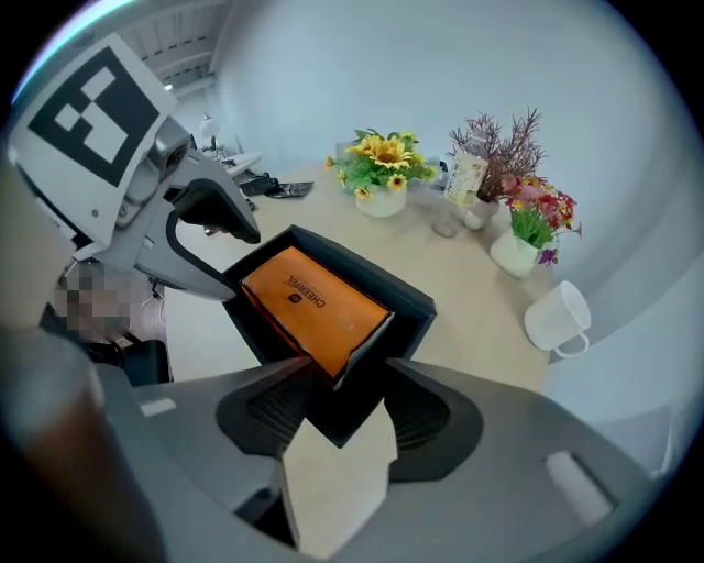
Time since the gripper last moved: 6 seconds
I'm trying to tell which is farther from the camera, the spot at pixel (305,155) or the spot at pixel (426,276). the spot at pixel (305,155)
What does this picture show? It shows gripper jaws at a table around an open black box holding an orange package, with potted plants and a white mug nearby.
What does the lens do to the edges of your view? It curves them, with dark corners.
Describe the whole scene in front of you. An orange package with dark printing sits in an open black box on a light-coloured table, with gripper jaws reaching towards it from below and another gripper on the left carrying a black-and-white marker. Behind the box are three potted plants with yellow, purplish and red flowers or foliage, and a white mug stands on the right. The wall behind is pale, and part of a room with another table can be seen at the left.
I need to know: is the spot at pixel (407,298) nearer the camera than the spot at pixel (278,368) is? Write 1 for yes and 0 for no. 0
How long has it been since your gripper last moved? 6 seconds
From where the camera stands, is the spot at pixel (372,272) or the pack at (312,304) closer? the pack at (312,304)
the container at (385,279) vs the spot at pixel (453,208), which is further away the spot at pixel (453,208)
